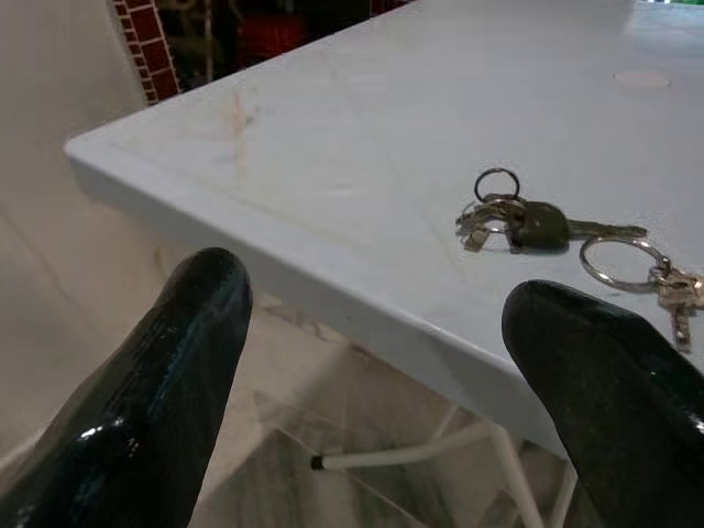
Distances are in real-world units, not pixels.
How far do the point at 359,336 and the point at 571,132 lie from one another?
240mm

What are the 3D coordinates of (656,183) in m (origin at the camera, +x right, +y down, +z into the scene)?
(0.191, -0.050, 0.284)

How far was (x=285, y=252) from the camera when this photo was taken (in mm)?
244

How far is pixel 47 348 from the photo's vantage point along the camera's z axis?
0.839 meters

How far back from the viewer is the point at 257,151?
1.106 feet

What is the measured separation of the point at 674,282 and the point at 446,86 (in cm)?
28.7

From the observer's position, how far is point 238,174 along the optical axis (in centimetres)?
31.2

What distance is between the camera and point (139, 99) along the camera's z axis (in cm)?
79.8

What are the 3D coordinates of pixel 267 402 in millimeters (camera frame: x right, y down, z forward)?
(-190, 302, 971)

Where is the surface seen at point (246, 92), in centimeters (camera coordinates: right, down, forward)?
(-10.5, -16.4, 43.3)

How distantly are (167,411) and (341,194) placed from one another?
0.235 meters

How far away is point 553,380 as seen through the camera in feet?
0.284

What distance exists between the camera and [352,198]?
281mm

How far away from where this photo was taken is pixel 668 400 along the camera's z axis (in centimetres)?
6.0

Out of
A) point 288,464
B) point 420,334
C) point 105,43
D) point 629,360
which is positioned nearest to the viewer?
point 629,360

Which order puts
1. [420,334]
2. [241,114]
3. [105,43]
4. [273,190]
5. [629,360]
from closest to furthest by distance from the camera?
[629,360] → [420,334] → [273,190] → [241,114] → [105,43]

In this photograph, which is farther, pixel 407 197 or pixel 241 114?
pixel 241 114

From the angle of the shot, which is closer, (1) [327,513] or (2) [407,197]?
(2) [407,197]

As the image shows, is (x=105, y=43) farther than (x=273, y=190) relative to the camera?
Yes

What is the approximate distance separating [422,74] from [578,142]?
0.617ft

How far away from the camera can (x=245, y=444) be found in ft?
2.984

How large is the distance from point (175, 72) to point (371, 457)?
0.788m
